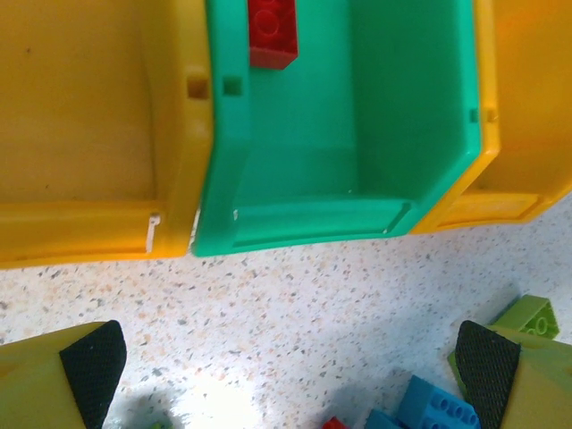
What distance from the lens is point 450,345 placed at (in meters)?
0.259

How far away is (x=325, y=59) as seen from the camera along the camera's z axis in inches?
8.27

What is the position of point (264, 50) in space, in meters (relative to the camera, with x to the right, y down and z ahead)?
(-0.011, -0.081, 0.171)

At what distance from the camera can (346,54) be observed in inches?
8.53

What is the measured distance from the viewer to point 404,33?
0.180m

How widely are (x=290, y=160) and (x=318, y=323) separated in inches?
3.90

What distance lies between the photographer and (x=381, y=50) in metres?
0.196

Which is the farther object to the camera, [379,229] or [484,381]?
[379,229]

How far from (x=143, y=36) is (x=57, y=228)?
99 mm

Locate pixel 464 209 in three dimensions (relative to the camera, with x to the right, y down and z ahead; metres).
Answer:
(0.108, -0.003, 0.210)

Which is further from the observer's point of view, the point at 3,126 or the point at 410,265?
the point at 410,265

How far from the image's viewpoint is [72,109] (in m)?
0.156

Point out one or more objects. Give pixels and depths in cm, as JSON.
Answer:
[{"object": "green bin", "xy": [303, 223], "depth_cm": 16.0}, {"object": "red brick", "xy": [272, 31], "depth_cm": 17.2}]

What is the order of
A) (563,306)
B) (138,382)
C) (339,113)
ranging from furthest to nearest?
(563,306) → (339,113) → (138,382)

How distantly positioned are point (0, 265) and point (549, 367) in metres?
0.161

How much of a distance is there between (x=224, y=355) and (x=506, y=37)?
0.945ft

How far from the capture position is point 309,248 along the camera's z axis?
20.9 centimetres

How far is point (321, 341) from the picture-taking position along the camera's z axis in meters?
0.212
